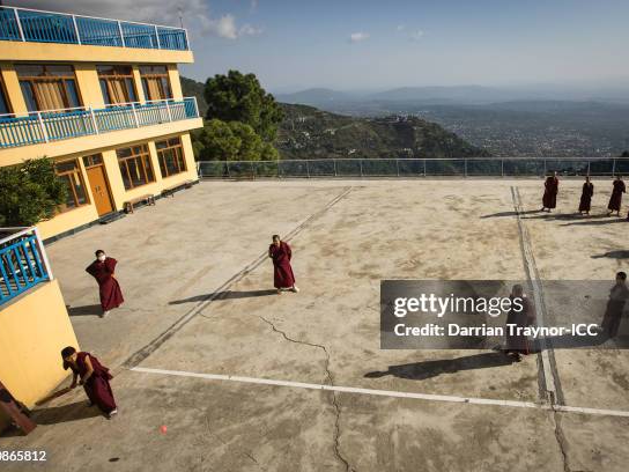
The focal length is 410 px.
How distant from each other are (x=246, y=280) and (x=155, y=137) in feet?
40.8

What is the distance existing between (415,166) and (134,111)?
14.0m

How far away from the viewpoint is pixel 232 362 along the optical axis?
7.43 meters

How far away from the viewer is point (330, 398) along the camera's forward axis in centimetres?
629

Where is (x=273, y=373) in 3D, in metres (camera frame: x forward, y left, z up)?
(7.02, 0.70, -2.34)

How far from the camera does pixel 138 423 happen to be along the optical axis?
20.0ft

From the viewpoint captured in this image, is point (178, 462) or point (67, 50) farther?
point (67, 50)

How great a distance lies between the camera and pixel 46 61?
49.1 feet

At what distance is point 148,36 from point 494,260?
18594mm

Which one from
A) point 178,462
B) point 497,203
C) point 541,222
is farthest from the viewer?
point 497,203

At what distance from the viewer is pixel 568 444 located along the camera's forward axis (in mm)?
5123

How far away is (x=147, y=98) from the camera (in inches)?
802

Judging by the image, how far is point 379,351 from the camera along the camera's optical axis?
24.4ft

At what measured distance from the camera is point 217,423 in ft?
19.6

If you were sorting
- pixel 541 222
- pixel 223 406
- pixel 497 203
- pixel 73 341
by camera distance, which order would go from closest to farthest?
pixel 223 406
pixel 73 341
pixel 541 222
pixel 497 203

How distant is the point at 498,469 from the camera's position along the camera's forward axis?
4.87m

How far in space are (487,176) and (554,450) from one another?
1760 centimetres

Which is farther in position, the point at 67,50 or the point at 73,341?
the point at 67,50

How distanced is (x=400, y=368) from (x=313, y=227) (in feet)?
27.8

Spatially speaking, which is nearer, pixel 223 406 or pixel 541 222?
pixel 223 406

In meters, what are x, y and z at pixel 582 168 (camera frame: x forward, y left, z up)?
(19.37, -12.70, 3.21)

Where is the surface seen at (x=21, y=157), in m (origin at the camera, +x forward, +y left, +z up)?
(13.46, 9.59, 2.55)

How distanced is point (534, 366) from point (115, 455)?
21.2 feet
